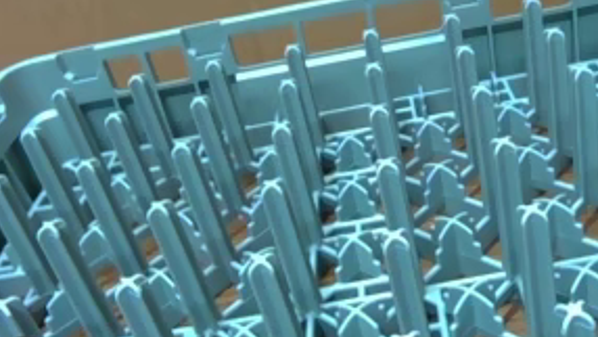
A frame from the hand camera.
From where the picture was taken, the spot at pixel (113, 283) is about 41.9 centimetres away.
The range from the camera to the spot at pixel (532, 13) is 43.7 centimetres.
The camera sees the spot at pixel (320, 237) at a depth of 39.6 centimetres.
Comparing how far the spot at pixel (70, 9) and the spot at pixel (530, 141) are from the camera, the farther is the spot at pixel (70, 9).
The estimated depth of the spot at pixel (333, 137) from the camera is 49.5 centimetres.
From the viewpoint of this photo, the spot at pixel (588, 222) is 36.9 centimetres away.
